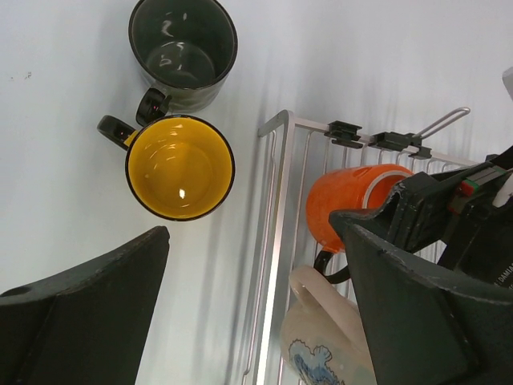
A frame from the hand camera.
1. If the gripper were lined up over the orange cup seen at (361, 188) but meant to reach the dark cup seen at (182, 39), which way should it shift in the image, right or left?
Left.
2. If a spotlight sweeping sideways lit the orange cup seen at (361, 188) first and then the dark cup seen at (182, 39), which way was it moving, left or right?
Left.
